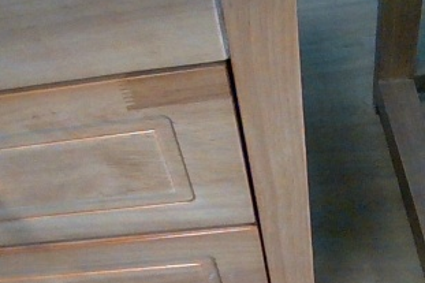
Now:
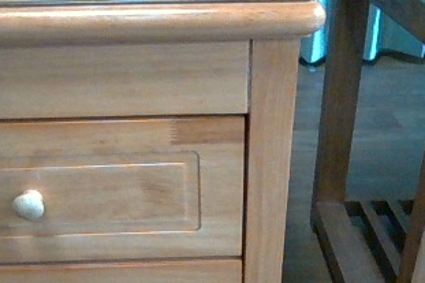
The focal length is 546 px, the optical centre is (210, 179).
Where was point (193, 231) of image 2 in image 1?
[187, 202]
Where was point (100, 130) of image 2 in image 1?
[27, 104]
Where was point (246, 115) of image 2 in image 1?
[226, 62]
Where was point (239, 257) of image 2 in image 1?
[253, 224]
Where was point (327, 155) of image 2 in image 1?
[390, 23]
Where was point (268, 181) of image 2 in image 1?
[275, 140]
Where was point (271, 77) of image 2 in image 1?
[253, 5]
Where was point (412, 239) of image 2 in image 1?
out of view
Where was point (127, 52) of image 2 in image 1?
out of view
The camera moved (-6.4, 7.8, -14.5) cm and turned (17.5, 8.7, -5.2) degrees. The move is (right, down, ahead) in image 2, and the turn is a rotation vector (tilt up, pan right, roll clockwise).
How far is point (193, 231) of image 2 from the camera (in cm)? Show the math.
Match in image 1: (187, 202)
Lens distortion: small
Corrected for the turn = (187, 202) rotated by (-17.5, -8.7, 5.2) degrees = (88, 373)
Disparity in y = 373 - 231 = 142 px
Pixels from centre = 373 - 179 = 194 px
Depth = (focal length * move down - pixels from centre * move ahead) / disparity = (546 * 7.8 - 194 * (-14.5)) / 142 = (4258.8 - (-2813)) / 142 = 7071.8 / 142 = 49.8 cm
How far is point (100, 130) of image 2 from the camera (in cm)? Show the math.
Match in image 1: (27, 104)
Lens distortion: small
Corrected for the turn = (27, 104) rotated by (-17.5, -8.7, 5.2) degrees = (-71, 251)
Disparity in x = -71 - 100 = -171 px
Pixels from centre = -71 - 210 = -281 px
Depth = (focal length * move right - pixels from centre * move ahead) / disparity = (546 * (-6.4) - (-281) * (-14.5)) / (-171) = (-3494.4 - 4074.5) / (-171) = -7568.9 / (-171) = 44.3 cm
